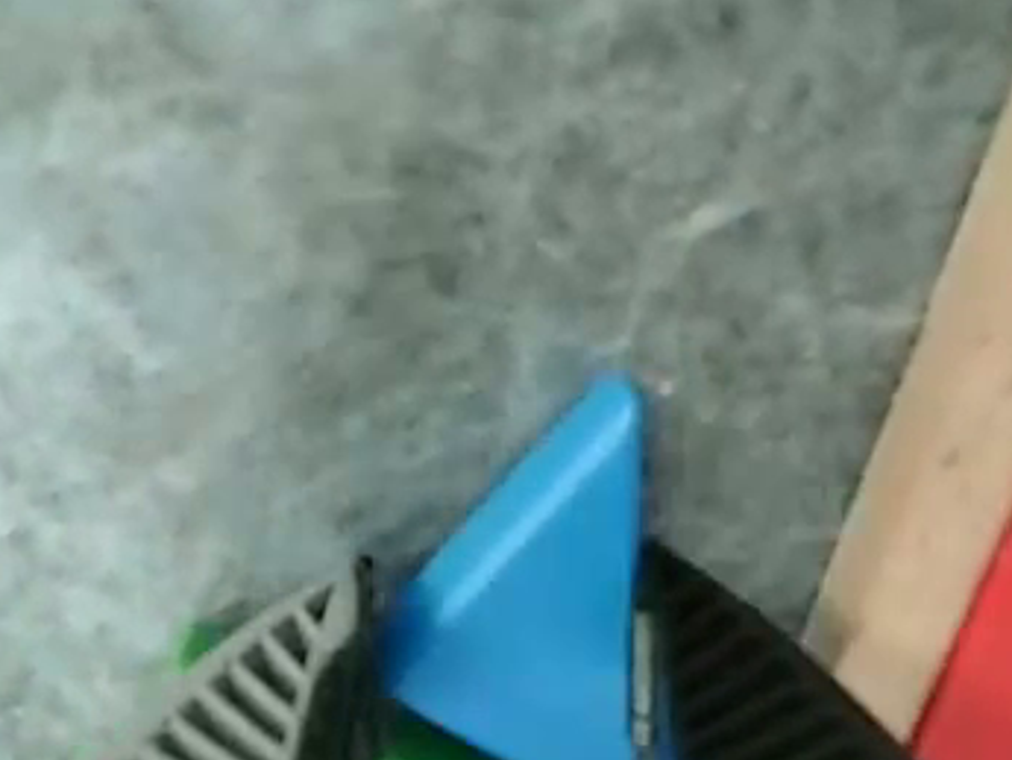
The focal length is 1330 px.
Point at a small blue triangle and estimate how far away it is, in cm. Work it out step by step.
Location: (508, 638)
Endpoints: (404, 590), (633, 597)
Size in the image = √((633 − 404)² + (597 − 590)²) = 229 px
Physical size ≈ 1.9 cm
Depth = focal length × physical size ÷ size in the image = 1330 × 1.9 ÷ 229 = 11.0 cm
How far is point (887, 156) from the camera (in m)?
0.09
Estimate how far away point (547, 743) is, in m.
0.11
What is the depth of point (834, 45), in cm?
8.6
